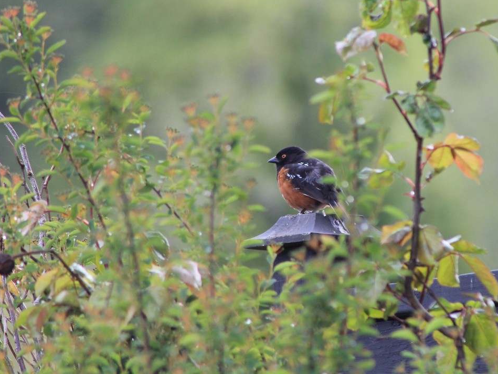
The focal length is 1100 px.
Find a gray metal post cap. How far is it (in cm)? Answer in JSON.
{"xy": [297, 229], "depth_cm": 176.6}
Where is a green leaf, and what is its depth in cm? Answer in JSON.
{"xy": [483, 274], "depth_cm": 148.8}
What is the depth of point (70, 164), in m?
1.476
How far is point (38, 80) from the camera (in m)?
1.470
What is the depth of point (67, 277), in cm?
147.4
